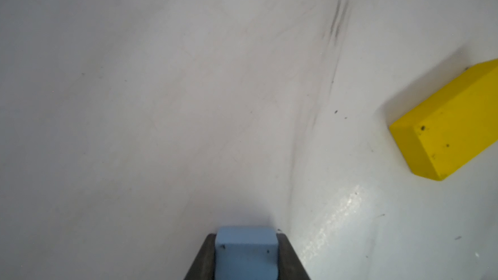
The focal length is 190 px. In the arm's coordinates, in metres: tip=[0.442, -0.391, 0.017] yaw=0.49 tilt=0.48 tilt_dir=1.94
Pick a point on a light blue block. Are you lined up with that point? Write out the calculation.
Light blue block: at (246, 264)
Going straight down, the gripper lands at: (246, 245)
Error right in the image ≈ -0.001 m
Error up in the image ≈ -0.002 m
Image right, in the arm's axes = (cos(yaw), sin(yaw)) = (cos(0.49), sin(0.49)) = (0.882, 0.471)
Image up, in the arm's axes = (-sin(yaw), cos(yaw)) = (-0.471, 0.882)
Move = error right × image right + error up × image up = -0.001 × (0.882, 0.471) + (-0.002) × (-0.471, 0.882) = (0.000, -0.002) m
Goal = tip + move = (0.442, -0.391) + (0.000, -0.002) = (0.442, -0.393) m
Distance to move = √(0.000² + (-0.002)²) = 0.002 m
Lined up (within 0.02 m)? 0.002 < 0.02, so yes
